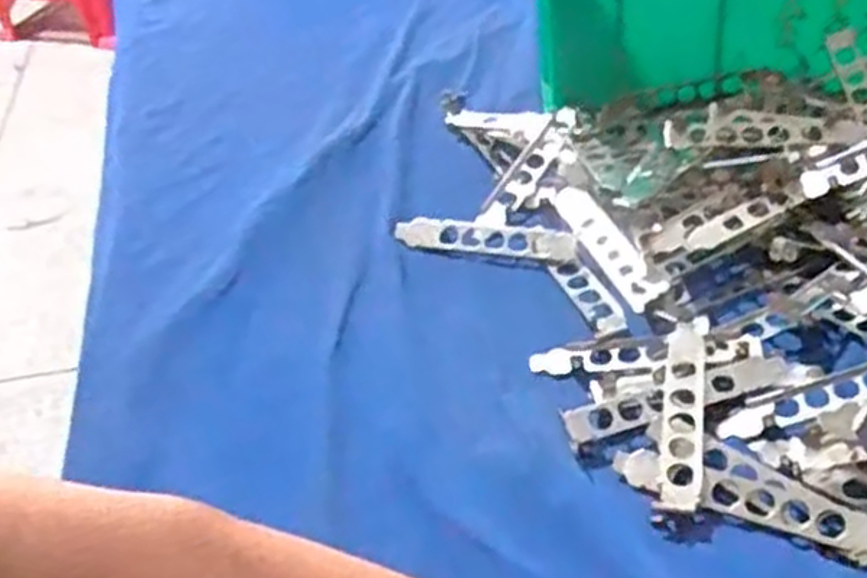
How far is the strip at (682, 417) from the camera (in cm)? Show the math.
Opposite edges: (684, 323), (679, 514)
Real size ≈ 9.4 cm
Apparent size = √((684 − 679)² + (514 − 323)²) = 191 px
Focal length ≈ 1010 px
Distance from the camera = focal length × real size ÷ apparent size = 1010 × 9.4 ÷ 191 = 49.7 cm
